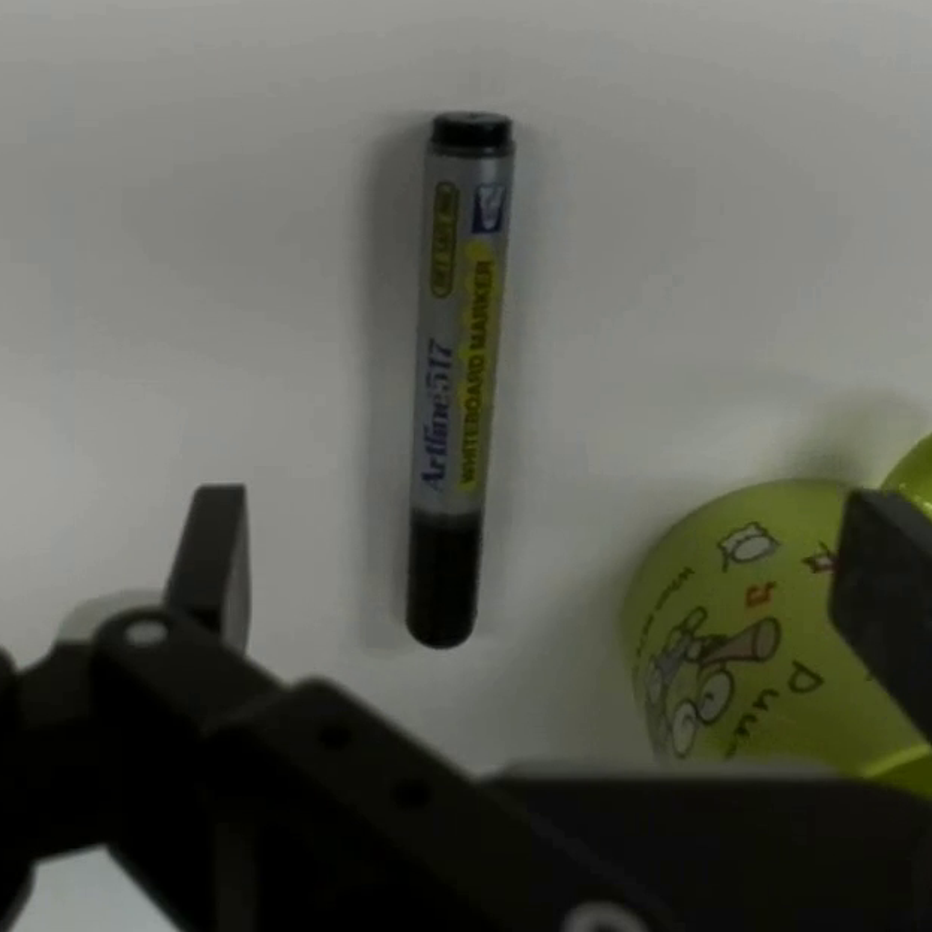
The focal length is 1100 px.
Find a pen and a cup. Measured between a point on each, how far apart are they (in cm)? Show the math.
Pen: at (459, 366), depth ≈ 23.9 cm
Cup: at (756, 604), depth ≈ 23.0 cm
Gap across the image ≈ 7.9 cm
Depth gap = 23.9 - 23.0 = 0.9 cm
Total distance = √(gap across the image² + depth gap²) = √(7.9² + 0.9²) = 8.0 cm
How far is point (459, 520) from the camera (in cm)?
25.5
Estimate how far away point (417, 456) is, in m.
0.251
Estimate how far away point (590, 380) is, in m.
0.258
